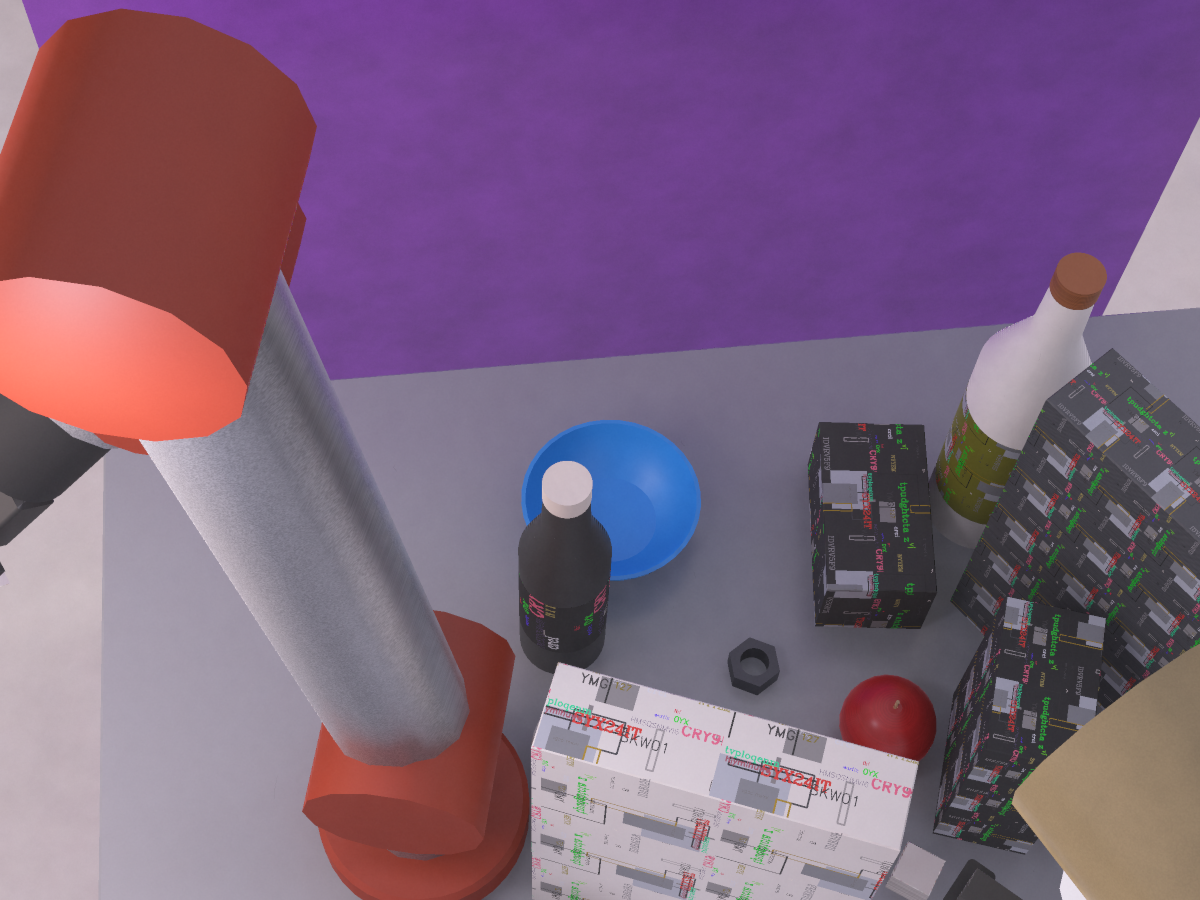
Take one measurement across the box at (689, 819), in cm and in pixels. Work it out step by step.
Real size: about 19.4 cm
Edge pixels: (531, 776), (886, 874)
Apparent size = sqrt((886 - 531)^2 + (874 - 776)^2) = 368 px
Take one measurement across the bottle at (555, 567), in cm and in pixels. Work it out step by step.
Real size: about 5.8 cm
Edge pixels: (518, 567), (610, 567)
Apparent size = 610 - 518 = 92 px
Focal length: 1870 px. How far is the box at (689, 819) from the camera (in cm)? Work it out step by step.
Distance from the camera = focal length * real size / apparent size = 1870 * 19.4 / 368 = 98.6 cm
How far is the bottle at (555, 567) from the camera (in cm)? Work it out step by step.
Distance from the camera = focal length * real size / apparent size = 1870 * 5.8 / 92 = 117.9 cm
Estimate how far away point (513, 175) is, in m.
1.509
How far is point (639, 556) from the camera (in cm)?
133.9
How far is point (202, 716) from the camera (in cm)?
127.9
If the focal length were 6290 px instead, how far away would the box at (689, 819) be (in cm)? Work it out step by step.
Distance from the camera = focal length * real size / apparent size = 6290 * 19.4 / 368 = 331.6 cm
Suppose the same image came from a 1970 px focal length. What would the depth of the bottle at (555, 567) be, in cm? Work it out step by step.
Distance from the camera = focal length * real size / apparent size = 1970 * 5.8 / 92 = 124.2 cm
